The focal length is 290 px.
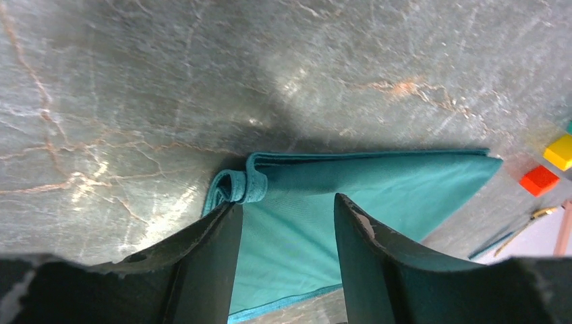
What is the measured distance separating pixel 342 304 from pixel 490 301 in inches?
18.59

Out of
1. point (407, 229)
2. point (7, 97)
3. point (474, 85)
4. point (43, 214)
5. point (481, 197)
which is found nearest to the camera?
point (7, 97)

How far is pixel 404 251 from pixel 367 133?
0.318 ft

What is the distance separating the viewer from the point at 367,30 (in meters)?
0.115

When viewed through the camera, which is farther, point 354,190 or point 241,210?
point 354,190

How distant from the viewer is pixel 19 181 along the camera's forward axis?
10.0 cm

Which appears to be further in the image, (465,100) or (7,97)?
(465,100)

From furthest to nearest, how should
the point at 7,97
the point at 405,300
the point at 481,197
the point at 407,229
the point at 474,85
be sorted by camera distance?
the point at 481,197
the point at 407,229
the point at 474,85
the point at 7,97
the point at 405,300

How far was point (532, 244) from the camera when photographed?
746mm

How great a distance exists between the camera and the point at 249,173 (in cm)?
13.4

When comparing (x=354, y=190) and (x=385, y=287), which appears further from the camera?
(x=354, y=190)

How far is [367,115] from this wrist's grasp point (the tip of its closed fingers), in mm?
61

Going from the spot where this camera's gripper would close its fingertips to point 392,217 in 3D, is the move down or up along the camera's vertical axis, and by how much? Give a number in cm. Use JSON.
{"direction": "down", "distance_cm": 2.7}

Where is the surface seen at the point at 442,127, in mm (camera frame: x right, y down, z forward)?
(103, -24, 195)

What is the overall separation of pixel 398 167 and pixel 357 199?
3.4 cm

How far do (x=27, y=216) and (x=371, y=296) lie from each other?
0.129 m

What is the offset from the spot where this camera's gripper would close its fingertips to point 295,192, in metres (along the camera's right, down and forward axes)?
(0.005, -0.002, 0.011)

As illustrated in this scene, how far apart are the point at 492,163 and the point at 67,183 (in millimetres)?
292

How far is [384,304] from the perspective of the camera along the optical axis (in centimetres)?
7.0

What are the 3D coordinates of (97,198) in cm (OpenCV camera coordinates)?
(-7.9, 1.4, 11.9)

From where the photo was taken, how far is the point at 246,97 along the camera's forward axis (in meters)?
0.115

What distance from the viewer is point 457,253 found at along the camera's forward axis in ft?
1.891

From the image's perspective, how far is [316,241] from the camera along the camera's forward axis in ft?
0.724

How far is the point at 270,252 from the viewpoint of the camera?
0.682 ft

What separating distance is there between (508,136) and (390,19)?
0.208 meters

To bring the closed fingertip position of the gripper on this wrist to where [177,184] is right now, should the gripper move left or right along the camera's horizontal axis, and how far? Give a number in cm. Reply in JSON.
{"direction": "left", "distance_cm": 4.9}

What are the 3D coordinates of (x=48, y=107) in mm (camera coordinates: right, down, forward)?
(-74, -17, 88)
